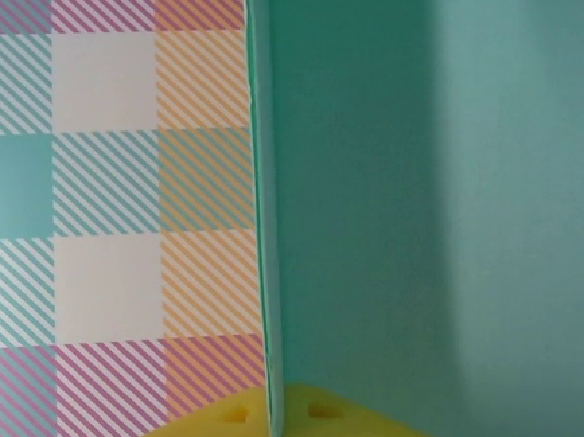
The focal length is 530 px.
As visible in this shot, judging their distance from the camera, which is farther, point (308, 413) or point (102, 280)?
point (102, 280)

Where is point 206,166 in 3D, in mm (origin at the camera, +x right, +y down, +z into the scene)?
(-73, -45, 448)

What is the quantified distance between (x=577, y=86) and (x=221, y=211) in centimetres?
35.4

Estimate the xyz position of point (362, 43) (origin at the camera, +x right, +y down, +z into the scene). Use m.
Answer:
(0.015, -0.038, 0.115)

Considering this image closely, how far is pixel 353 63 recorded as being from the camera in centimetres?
11.5

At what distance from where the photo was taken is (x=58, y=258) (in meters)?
0.429

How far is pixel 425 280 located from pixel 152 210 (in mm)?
358

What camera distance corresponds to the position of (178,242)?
1.443ft

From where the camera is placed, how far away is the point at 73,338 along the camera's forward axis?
42.5 centimetres

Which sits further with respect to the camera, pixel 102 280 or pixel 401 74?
pixel 102 280

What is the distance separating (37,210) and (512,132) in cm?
40.9

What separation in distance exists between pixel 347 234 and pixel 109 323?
1.196 feet

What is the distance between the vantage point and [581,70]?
11.3 cm

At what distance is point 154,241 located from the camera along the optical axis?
1.437ft

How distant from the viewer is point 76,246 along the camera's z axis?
432 mm

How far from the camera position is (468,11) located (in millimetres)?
116

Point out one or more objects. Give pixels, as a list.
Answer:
- upright teal panel (498, 229)

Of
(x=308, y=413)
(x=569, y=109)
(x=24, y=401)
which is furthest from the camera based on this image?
(x=24, y=401)
